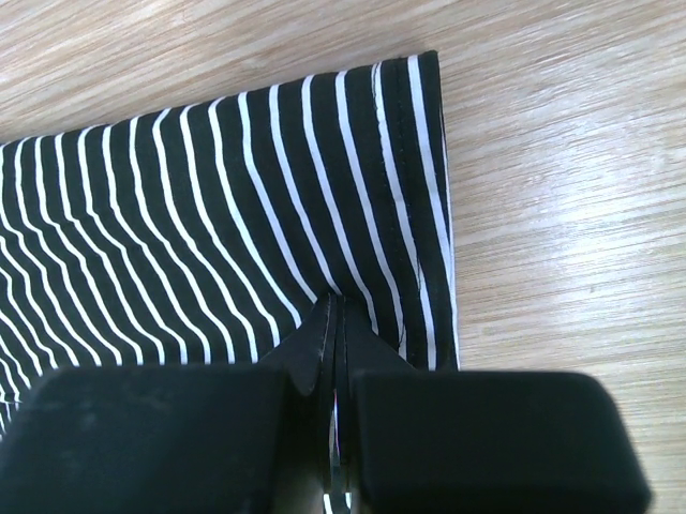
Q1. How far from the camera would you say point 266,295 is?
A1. 6.1 in.

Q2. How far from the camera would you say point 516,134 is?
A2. 4.9 in.

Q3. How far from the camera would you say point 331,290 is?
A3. 5.8 in.

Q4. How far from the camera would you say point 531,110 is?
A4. 4.8 in.

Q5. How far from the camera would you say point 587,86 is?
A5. 4.6 in.

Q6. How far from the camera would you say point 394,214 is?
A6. 5.2 in.

